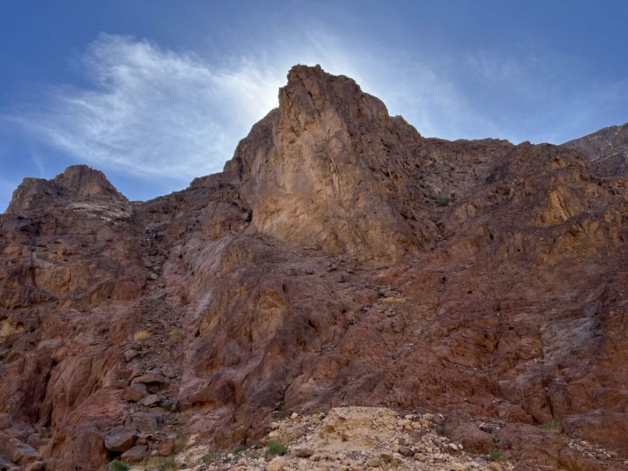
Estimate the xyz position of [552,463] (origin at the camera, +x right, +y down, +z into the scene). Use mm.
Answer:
(4531, 4337, 8898)

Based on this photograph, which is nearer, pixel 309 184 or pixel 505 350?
pixel 505 350

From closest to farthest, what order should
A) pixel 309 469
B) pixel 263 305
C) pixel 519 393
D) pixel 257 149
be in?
pixel 309 469 → pixel 519 393 → pixel 263 305 → pixel 257 149

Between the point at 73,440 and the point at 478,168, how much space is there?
27596 millimetres

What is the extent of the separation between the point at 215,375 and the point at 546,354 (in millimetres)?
10869

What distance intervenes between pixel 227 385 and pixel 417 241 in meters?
10.9

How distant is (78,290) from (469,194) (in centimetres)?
2279

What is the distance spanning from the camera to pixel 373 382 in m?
13.2

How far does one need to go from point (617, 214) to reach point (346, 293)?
34.0 ft

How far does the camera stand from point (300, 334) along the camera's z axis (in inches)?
656

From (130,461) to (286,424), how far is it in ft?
16.6

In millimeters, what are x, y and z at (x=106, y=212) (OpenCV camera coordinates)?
(-16322, -1832, 36688)

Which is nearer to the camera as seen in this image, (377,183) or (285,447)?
(285,447)

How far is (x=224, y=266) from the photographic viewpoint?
23828 mm

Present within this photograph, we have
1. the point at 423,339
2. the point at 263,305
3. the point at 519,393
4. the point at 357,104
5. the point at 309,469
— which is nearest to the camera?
the point at 309,469

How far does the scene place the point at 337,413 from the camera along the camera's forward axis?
11828mm

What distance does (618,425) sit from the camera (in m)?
9.45

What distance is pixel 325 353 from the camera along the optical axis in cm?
1580

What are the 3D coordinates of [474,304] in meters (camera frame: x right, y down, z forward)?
(5.35, 2.31, 15.57)

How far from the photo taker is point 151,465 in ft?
43.3

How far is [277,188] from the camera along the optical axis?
27359 millimetres

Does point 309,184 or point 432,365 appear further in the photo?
point 309,184

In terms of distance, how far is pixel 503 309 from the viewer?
1506 centimetres
